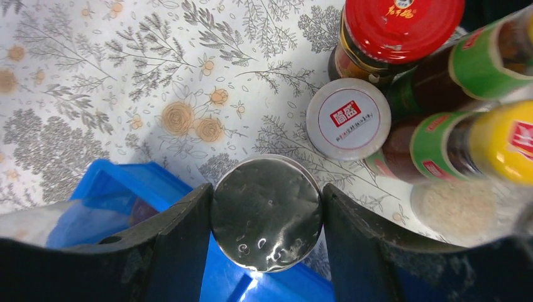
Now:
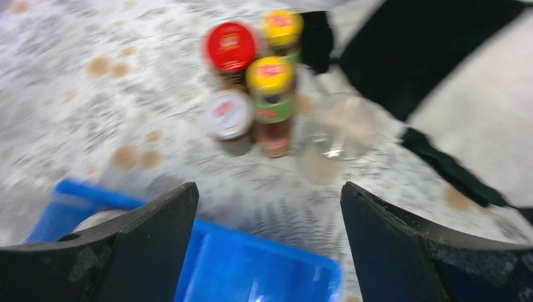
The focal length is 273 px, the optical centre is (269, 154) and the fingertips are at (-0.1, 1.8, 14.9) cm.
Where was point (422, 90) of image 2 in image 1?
out of view
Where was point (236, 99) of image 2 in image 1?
[368, 103]
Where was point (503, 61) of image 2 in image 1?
out of view
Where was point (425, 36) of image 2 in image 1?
out of view
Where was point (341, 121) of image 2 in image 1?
out of view
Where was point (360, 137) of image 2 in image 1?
out of view
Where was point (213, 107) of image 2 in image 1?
[329, 106]
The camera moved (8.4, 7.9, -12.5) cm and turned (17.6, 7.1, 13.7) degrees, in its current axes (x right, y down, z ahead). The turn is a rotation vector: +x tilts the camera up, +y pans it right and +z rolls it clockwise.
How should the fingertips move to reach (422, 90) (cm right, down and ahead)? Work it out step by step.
Same point in image 1: out of view, so can't triangulate
Depth by eye ≈ 29.7 cm
Right of the camera ≈ 16.9 cm
Down from the camera ≈ -7.0 cm
Offset = (right, down, depth) - fingertips = (16.9, -7.0, 29.7) - (-0.1, 1.8, 14.9) = (17.0, -8.8, 14.8) cm
Between the fingers? no
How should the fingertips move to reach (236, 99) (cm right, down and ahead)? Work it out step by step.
Same point in image 1: (368, 103)
Lens distortion: small
Corrected for the turn = (368, 103) rotated by (-17.6, -7.1, -13.7) degrees = (325, 170)
Shift in x = 325 - 236 = 89 px
Pixels from centre = 325 - 269 = 56 px
Depth = (focal length × move right - pixels from centre × move ahead) / shift = (273 × 8.4 - 56 × (-12.5)) / 89 = (2293.2 - (-700)) / 89 = 2993.2 / 89 = 33.6 cm
Right of the camera = (x - centre x) × depth / focal length = (236 - 269) × 33.6 / 273 = -4.1 cm
Down from the camera = (y - centre y) × depth / focal length = (99 - 154) × 33.6 / 273 = -6.8 cm
Offset = (right, down, depth) - fingertips = (-4.1, -6.8, 33.6) - (-0.1, 1.8, 14.9) = (-4.0, -8.6, 18.7) cm
Between the fingers? no
